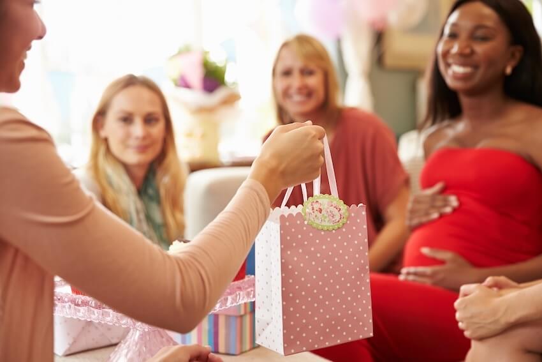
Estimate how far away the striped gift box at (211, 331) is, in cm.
212.4
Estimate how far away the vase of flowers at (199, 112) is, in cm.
347.7
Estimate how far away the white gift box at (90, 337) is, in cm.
213.7
